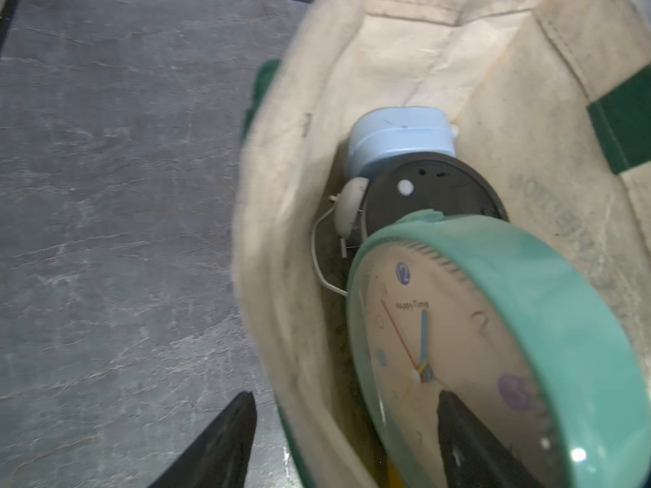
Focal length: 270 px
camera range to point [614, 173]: 13.4cm
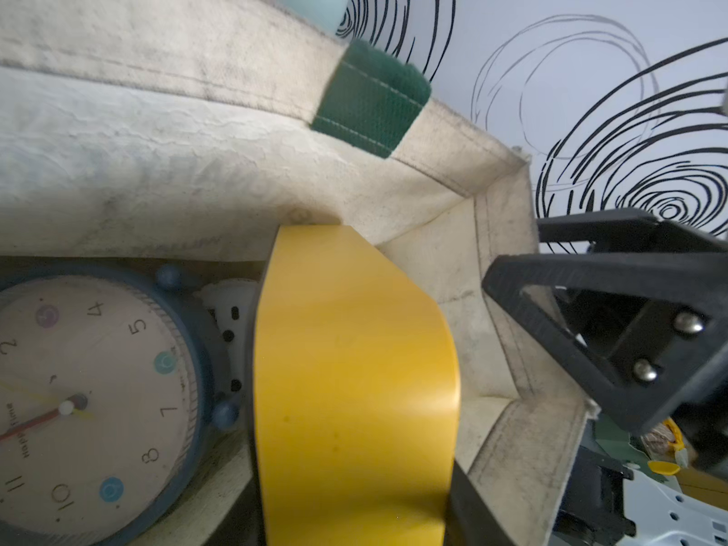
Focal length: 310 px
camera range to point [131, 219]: 12.4cm
